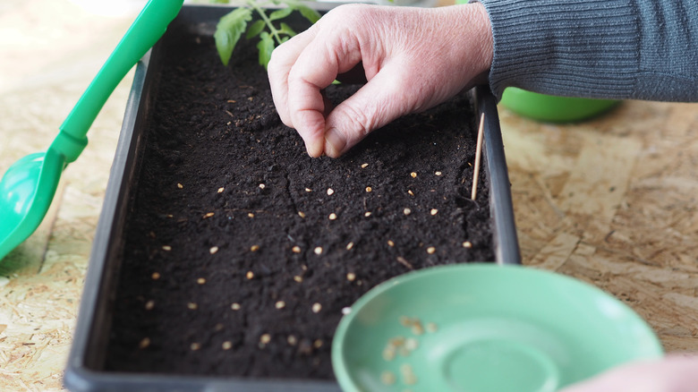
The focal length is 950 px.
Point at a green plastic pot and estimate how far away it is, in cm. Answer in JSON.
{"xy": [553, 106], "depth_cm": 88.5}
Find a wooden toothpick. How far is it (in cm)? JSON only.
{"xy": [478, 157], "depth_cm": 63.1}
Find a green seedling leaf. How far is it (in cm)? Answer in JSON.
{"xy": [231, 31], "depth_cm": 75.5}
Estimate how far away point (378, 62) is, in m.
0.67
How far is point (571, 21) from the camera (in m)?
0.65
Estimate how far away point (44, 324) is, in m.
0.69
